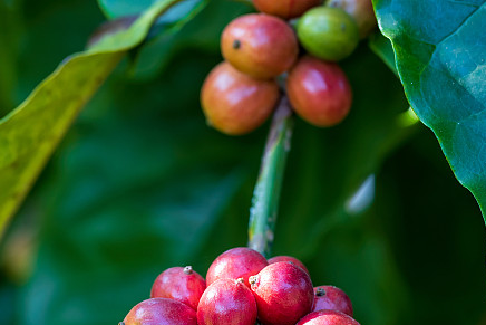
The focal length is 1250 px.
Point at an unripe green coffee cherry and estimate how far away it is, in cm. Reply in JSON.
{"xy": [328, 32], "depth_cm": 25.5}
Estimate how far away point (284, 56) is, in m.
0.26
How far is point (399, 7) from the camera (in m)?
0.22
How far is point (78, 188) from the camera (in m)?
0.35
